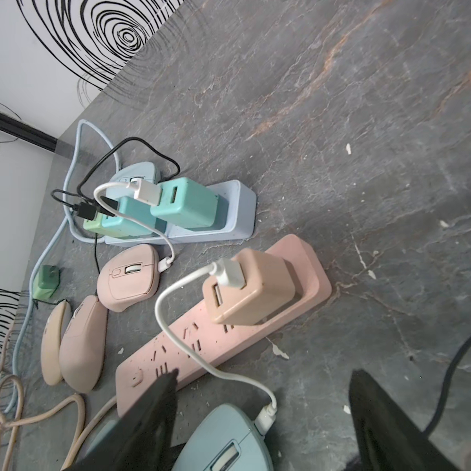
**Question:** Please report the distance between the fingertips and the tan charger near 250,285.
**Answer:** It measures 0.046 m.

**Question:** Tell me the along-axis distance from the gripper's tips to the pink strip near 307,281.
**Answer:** 0.072 m ahead.

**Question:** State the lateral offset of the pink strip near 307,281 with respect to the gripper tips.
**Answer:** Close to 0.025 m to the right.

